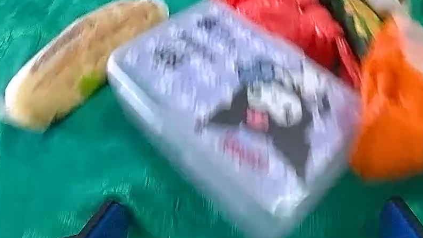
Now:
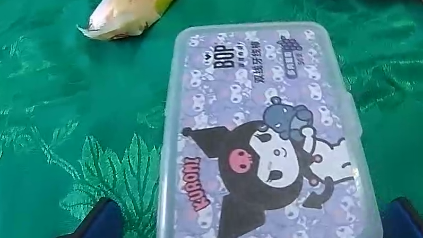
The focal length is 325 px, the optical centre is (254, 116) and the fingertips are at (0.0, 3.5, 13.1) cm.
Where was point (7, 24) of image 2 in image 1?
out of view
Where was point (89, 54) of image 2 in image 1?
[5, 131]
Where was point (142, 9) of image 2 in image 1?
[51, 99]
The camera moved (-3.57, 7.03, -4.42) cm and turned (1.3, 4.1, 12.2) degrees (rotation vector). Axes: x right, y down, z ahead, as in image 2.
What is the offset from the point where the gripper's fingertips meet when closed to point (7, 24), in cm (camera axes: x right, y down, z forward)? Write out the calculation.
Match in image 1: out of view, so can't triangulate
Depth by eye ≈ 17.9 cm
Right of the camera ≈ -18.1 cm
Down from the camera ≈ -6.7 cm
Offset = (right, down, depth) − fingertips = (-18.1, -6.7, 17.9) − (0.0, 3.5, 13.1) = (-18.1, -10.2, 4.8) cm
Is that point where the fingertips would close? no
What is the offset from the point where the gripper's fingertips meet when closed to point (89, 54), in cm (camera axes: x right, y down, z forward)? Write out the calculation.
Match in image 1: (5, 131)
Lens distortion: too large to triangulate
Depth by eye ≈ 15.9 cm
Right of the camera ≈ -9.0 cm
Down from the camera ≈ -3.4 cm
Offset = (right, down, depth) − fingertips = (-9.0, -3.4, 15.9) − (0.0, 3.5, 13.1) = (-9.0, -6.9, 2.8) cm
Is that point where the fingertips would close? no
